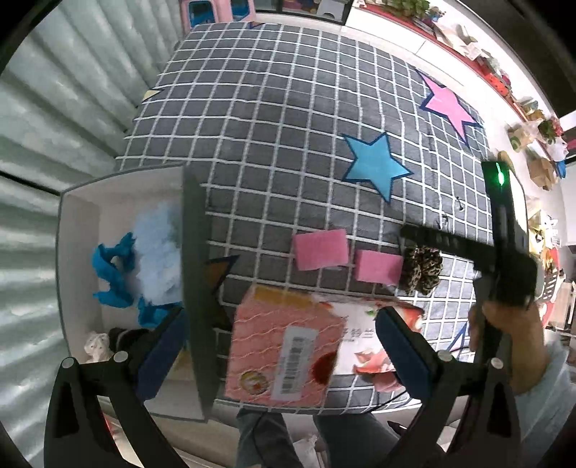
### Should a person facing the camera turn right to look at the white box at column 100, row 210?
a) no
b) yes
b

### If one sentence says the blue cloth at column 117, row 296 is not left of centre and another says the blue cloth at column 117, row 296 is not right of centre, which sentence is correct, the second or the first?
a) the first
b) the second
b

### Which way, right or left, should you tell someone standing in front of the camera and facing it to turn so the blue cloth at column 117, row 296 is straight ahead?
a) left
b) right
b

